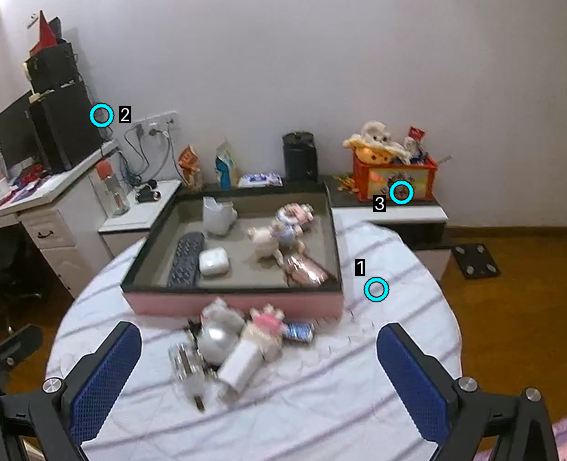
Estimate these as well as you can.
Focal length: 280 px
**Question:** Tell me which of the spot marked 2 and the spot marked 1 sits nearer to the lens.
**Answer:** The spot marked 1.

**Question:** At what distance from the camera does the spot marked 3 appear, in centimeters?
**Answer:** 106.4 centimeters.

